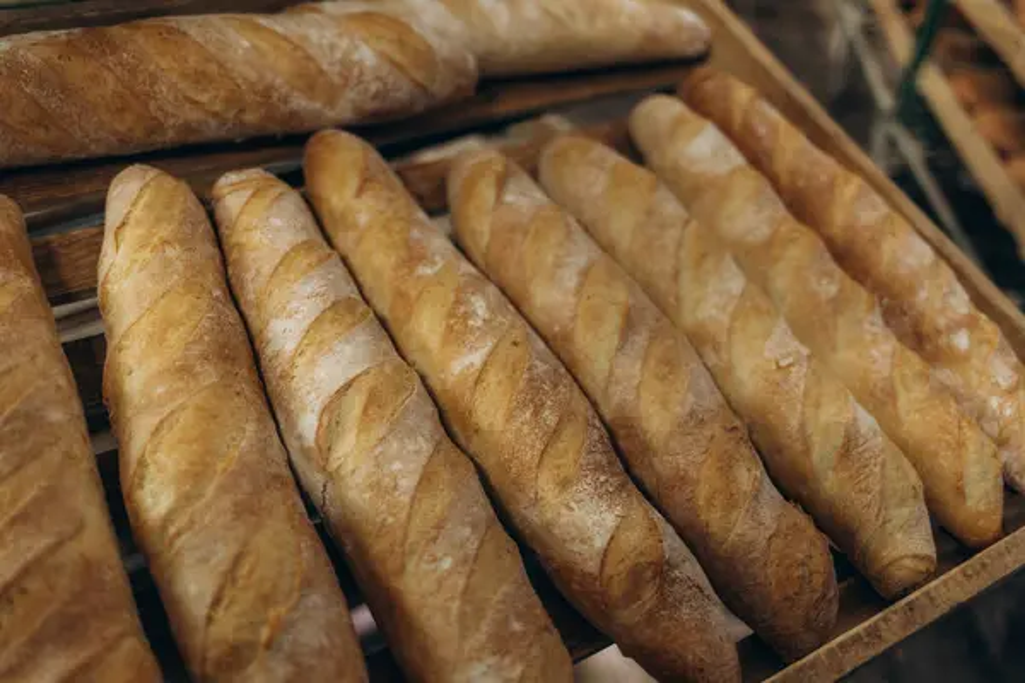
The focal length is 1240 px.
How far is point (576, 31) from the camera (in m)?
1.029
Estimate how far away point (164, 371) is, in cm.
72.0
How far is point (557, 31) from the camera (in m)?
1.018
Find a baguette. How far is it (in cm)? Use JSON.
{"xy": [650, 403], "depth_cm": 79.8}
